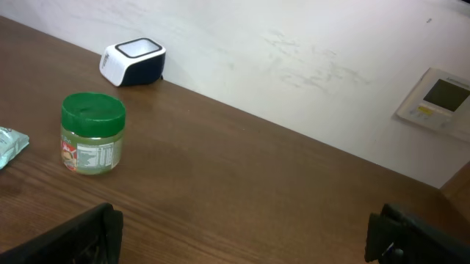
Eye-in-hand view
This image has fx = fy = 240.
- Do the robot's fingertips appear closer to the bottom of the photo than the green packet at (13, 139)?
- yes
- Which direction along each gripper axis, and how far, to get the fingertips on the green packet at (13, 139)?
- left by 9.8 inches, down by 1.9 inches, forward by 6.5 inches
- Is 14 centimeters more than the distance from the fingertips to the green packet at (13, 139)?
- no
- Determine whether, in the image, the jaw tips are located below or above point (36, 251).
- above
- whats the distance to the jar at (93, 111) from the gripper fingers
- 9.4 inches
